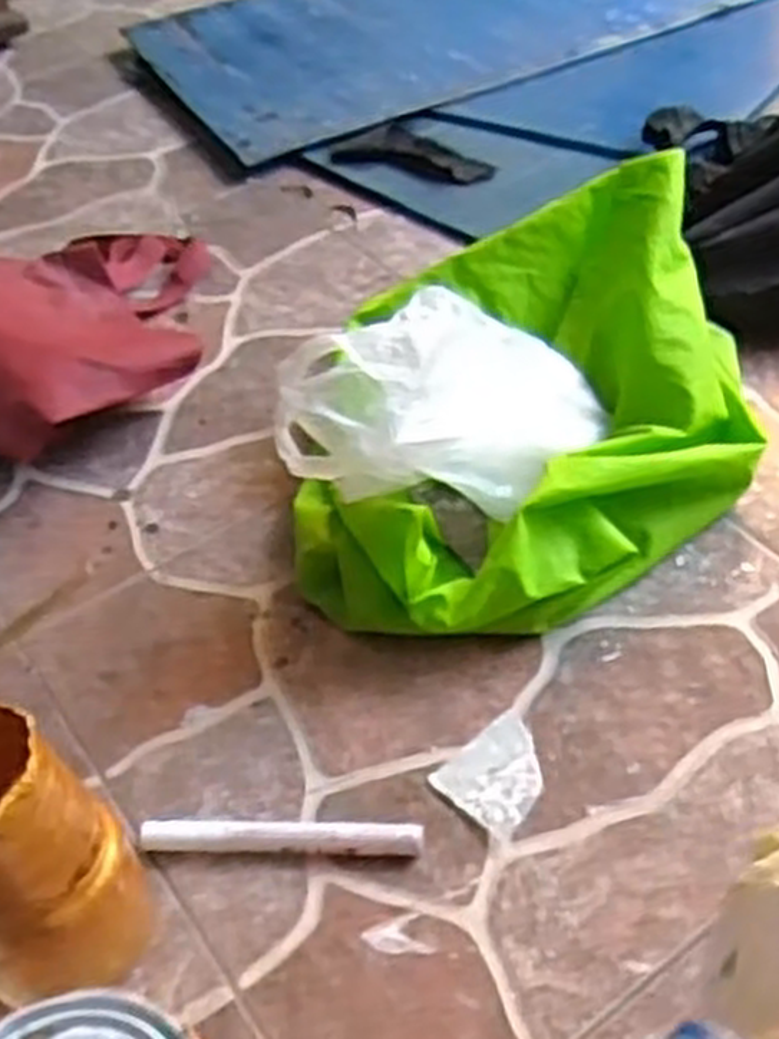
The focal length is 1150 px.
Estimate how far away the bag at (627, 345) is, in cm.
72.2
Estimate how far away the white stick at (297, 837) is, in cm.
58.1
